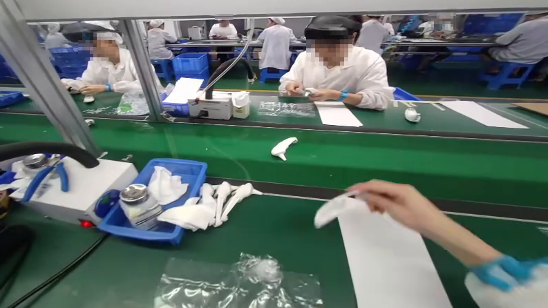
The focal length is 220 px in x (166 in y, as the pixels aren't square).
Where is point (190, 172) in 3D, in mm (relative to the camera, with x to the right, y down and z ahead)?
(-203, 59, 515)

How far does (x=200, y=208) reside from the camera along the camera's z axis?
40.4 centimetres

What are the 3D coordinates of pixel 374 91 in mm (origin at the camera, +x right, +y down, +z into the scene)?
(404, -344, 929)

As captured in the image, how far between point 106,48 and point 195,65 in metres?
2.253

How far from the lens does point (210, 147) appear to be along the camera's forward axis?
93.6 centimetres

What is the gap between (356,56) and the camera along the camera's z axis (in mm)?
891

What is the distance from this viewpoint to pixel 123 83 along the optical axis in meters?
0.903

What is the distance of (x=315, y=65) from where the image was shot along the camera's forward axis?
98.3 cm

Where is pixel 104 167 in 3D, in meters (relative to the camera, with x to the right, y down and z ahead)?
(-0.337, 0.040, 0.391)

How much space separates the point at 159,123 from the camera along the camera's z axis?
0.779 meters

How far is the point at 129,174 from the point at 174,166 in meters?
0.109

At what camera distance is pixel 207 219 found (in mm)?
409

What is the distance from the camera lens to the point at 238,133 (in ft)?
2.951

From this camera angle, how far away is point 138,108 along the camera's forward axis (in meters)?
0.817
